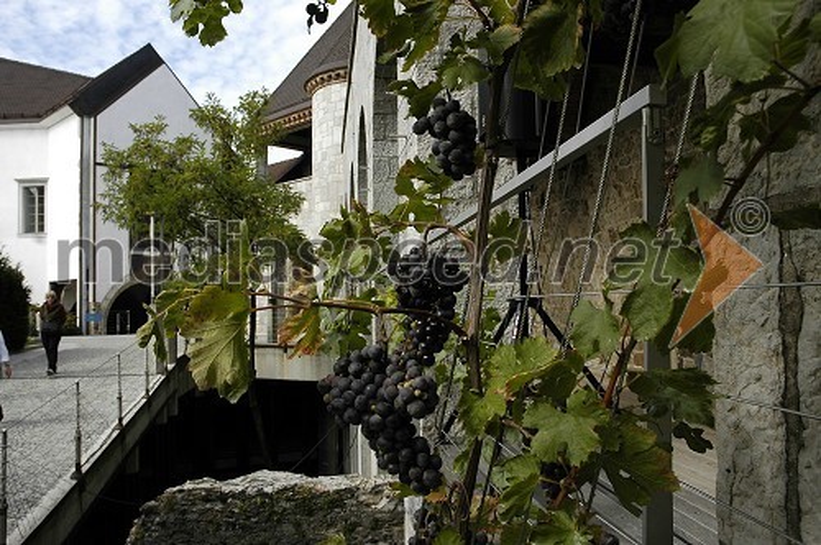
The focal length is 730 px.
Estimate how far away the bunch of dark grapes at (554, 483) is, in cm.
117.0
